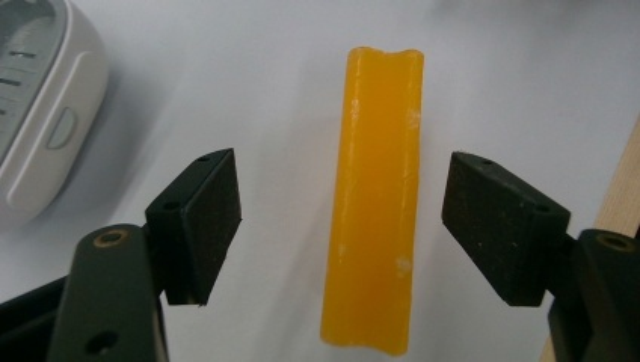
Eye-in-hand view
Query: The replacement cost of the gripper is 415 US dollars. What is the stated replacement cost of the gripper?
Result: 415 US dollars
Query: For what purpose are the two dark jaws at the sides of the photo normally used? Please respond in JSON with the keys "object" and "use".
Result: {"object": "gripper jaws", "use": "grasping and holding objects"}
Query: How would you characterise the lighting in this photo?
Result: The lighting is soft and somewhat dim, with diffuse shadows on the pale surface.
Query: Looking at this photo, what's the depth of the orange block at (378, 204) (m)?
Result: 0.111 m
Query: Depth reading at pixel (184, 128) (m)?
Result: 0.192 m
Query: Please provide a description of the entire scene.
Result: An elongated yellow-orange object with a ridged, slightly translucent appearance lies on a pale surface between two black gripper jaws. Part of a white and grey device with a button on its side is visible at the upper left. A strip of light wood-coloured material appears along the right edge.
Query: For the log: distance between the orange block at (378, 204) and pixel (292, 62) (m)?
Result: 0.122 m
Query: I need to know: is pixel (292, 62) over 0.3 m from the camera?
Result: no
